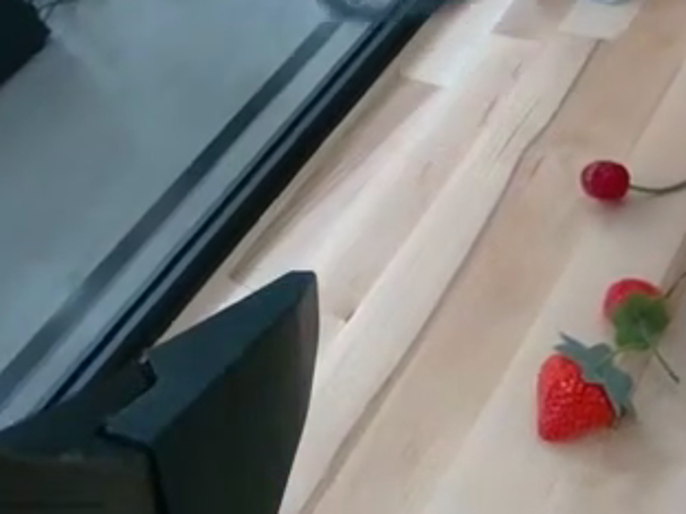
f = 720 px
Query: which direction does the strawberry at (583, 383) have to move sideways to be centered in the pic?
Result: left
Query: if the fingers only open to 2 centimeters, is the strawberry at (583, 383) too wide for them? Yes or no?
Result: yes
